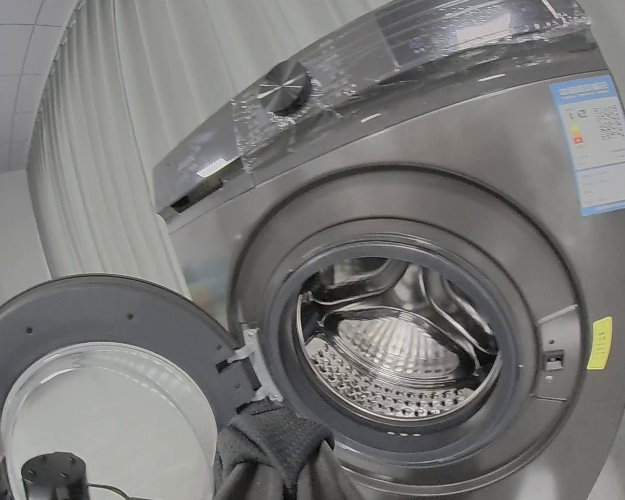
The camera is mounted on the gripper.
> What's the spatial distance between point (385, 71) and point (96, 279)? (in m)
Somewhere around 0.400 m.
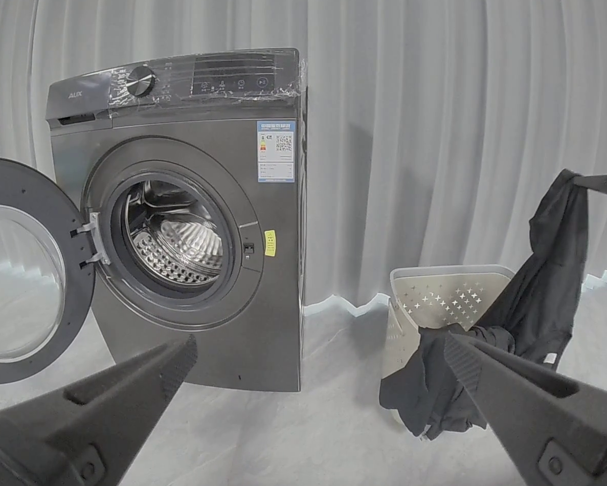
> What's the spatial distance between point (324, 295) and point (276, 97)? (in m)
Somewhere around 0.884 m.
